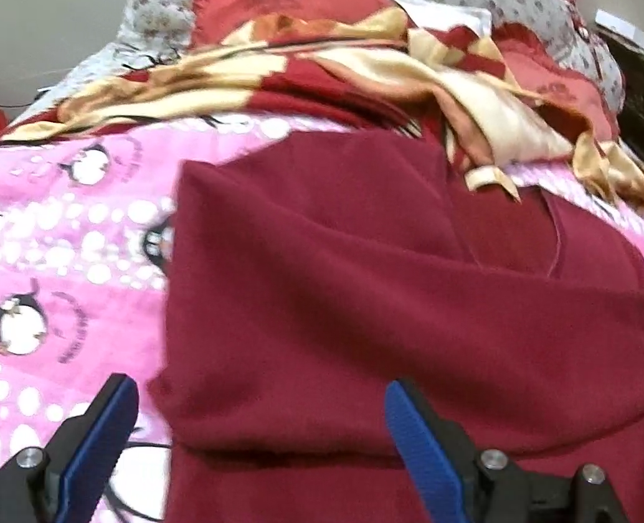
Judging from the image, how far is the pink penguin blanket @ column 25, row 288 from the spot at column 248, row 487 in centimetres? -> 18.0
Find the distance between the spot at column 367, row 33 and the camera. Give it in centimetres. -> 42.8
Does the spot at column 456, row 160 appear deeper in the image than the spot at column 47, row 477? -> yes
